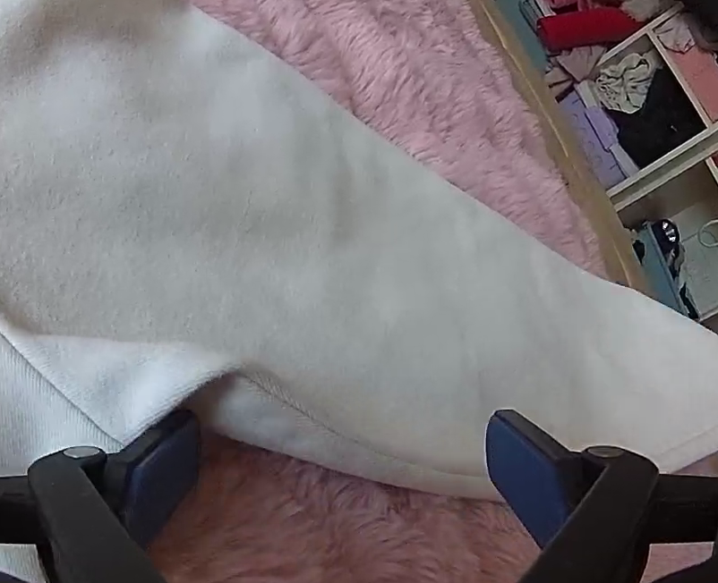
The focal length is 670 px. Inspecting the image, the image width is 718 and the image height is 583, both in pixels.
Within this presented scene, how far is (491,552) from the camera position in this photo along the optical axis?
20.0cm

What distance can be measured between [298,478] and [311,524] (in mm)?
12

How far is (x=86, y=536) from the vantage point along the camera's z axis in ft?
0.238

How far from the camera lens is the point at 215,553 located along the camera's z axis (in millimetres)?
138

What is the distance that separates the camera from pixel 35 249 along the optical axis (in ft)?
0.433

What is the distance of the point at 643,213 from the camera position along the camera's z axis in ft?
6.226

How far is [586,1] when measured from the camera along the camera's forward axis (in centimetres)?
184.0

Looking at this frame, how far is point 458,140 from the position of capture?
35.0 cm

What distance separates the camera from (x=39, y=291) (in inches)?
5.09

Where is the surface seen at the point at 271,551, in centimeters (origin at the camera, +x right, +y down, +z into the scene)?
(-2.0, 6.1, 14.8)

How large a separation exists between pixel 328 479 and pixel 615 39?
1.935m

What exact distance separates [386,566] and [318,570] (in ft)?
0.080

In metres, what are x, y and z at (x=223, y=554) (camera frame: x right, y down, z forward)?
(-0.030, 0.059, 0.139)

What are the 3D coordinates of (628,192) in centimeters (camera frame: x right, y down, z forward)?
(76.1, -27.2, 176.5)

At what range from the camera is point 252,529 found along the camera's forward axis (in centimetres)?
14.8
